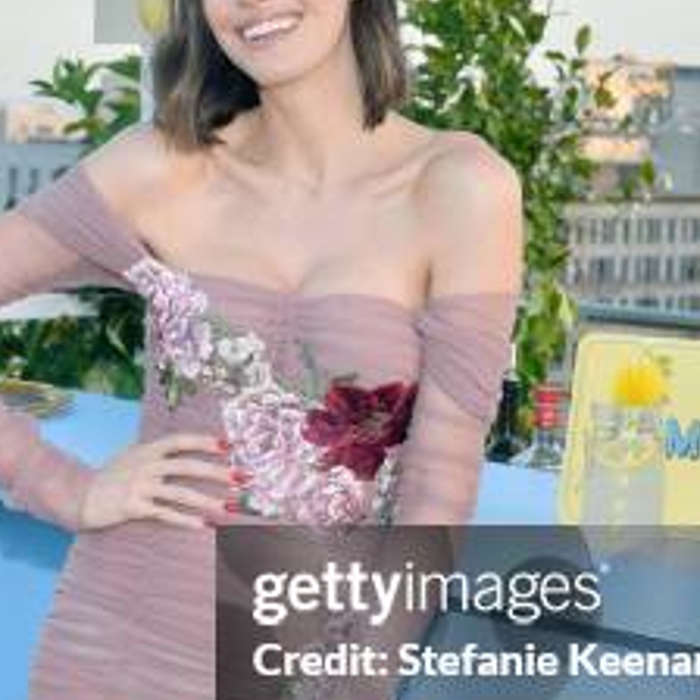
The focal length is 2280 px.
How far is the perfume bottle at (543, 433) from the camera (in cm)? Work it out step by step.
Endpoints: (552, 383), (540, 470)
Physical size ≈ 10.0 cm
Size in the image = sqrt((552 - 540)^2 + (470 - 383)^2) = 88 px
Depth = focal length * physical size / size in the image = 2280 * 10.0 / 88 = 259.1 cm
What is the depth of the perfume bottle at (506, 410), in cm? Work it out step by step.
Endpoints: (516, 343), (501, 463)
Physical size ≈ 15.0 cm
Size in the image = sqrt((516 - 501)^2 + (463 - 343)^2) = 121 px
Depth = focal length * physical size / size in the image = 2280 * 15.0 / 121 = 282.6 cm
